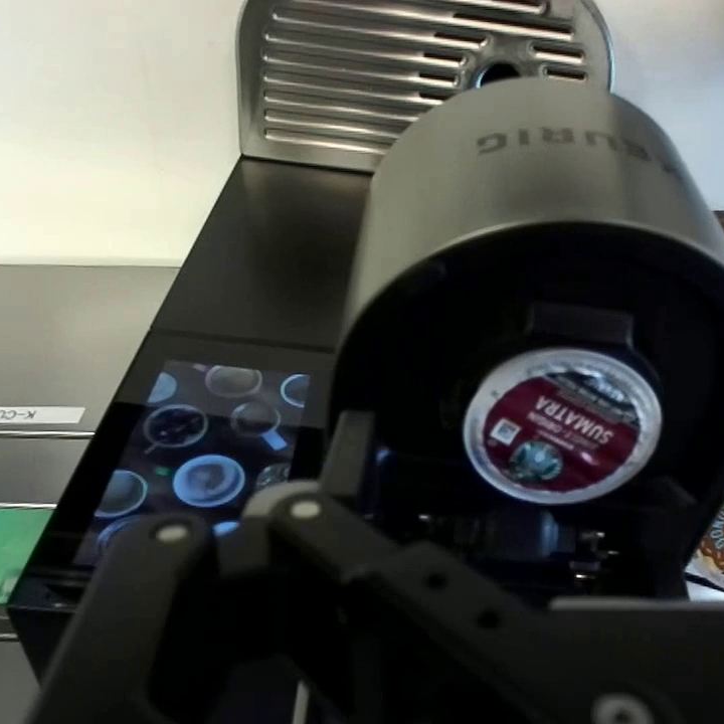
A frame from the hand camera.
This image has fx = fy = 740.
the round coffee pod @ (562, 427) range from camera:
18.8 cm
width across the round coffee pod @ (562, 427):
5.1 cm
